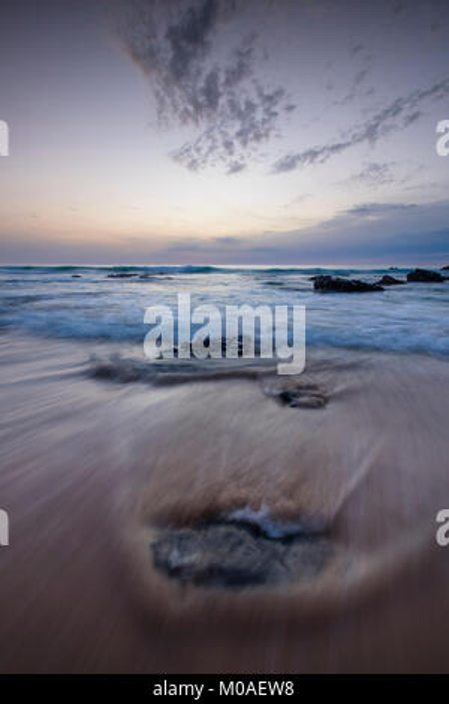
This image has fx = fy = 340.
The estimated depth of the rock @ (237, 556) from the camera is 137 cm.
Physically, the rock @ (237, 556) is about 70 cm in length.
